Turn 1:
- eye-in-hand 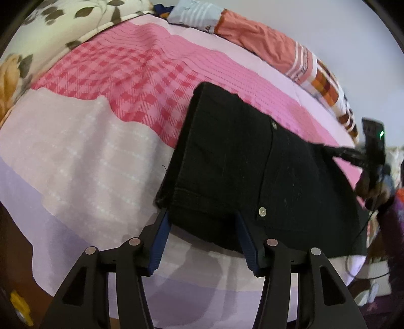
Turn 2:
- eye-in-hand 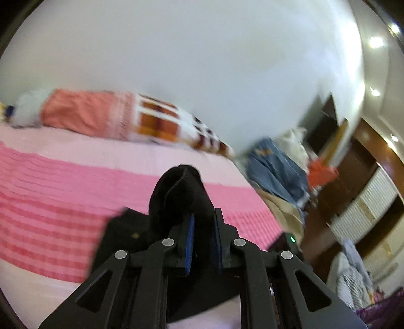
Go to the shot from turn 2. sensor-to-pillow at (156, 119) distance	51.1 cm
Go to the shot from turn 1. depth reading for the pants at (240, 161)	14.5 cm
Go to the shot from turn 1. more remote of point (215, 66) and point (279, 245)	point (215, 66)
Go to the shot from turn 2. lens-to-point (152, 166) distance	46.8 cm
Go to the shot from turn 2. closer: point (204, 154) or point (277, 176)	point (204, 154)
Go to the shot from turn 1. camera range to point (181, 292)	11.0 cm
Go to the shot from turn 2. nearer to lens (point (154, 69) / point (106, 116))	point (106, 116)
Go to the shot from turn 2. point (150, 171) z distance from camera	44.7 cm
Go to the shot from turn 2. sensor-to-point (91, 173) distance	31.7 cm
